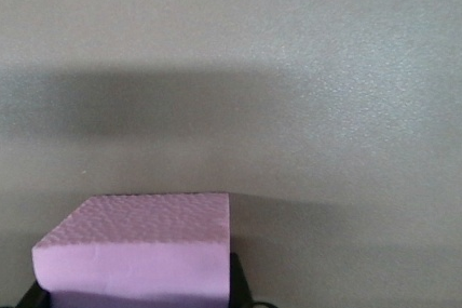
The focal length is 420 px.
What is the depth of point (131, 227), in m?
0.138
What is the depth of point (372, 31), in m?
0.161
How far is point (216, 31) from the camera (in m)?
0.170
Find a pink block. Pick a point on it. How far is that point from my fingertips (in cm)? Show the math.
Where the fingertips would meet: at (145, 270), depth ≈ 16.4 cm
Pink block: at (133, 268), depth ≈ 12.3 cm
Forward = object depth − fingertip depth = 12.3 − 16.4 = -4.1 cm
Right of the fingertips ≈ -0.1 cm
Down from the fingertips ≈ -1.5 cm
Distance = √(forward² + right² + down²) = √((-4.1)² + (-0.1)² + (-1.5)²) = 4.4 cm
